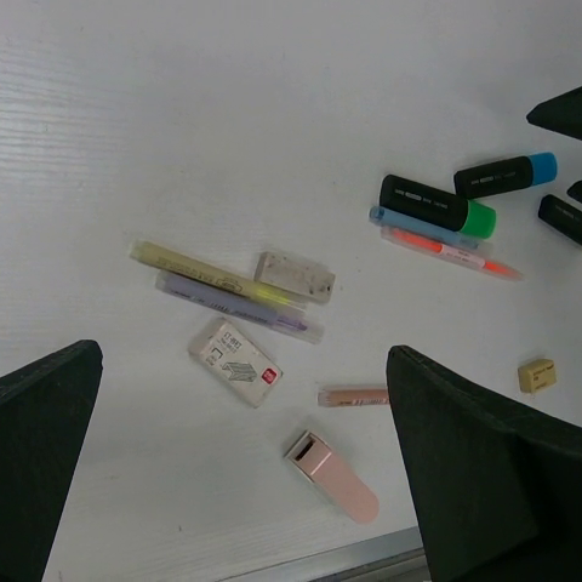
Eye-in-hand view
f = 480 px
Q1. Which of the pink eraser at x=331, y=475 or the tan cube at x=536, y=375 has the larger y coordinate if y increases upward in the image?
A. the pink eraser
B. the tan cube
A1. B

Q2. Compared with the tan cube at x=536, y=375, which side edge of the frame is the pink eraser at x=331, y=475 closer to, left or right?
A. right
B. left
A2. B

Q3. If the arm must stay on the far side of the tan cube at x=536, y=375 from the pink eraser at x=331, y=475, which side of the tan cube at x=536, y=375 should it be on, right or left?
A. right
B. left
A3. A

